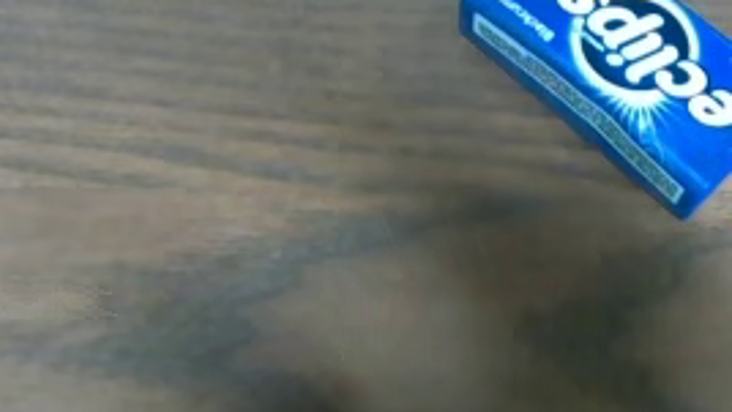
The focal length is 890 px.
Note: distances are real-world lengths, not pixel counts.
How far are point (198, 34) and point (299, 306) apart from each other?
8.0 centimetres

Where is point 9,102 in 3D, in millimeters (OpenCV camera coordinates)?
(-86, -25, 239)

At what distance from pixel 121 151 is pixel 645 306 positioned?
133mm

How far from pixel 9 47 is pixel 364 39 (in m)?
0.09

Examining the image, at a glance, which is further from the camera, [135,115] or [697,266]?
[135,115]

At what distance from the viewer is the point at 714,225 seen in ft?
0.68

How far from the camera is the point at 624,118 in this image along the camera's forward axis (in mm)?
200

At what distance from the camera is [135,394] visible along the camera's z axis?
8.11 inches

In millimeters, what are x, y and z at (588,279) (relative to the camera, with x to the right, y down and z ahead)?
(53, 18, 206)

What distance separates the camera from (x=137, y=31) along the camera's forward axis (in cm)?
24.4

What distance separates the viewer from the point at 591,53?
20.5cm

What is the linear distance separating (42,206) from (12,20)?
2.14 inches

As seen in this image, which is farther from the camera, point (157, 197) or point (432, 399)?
point (157, 197)

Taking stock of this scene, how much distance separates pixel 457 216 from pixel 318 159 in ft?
0.12

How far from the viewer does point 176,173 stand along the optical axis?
22.7cm

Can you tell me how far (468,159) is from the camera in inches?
8.71

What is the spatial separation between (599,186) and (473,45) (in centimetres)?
5.1

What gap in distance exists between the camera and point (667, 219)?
21.0 centimetres

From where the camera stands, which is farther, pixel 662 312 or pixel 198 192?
pixel 198 192

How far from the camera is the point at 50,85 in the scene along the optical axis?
24.0cm

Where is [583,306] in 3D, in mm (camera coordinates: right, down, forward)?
(51, 24, 204)
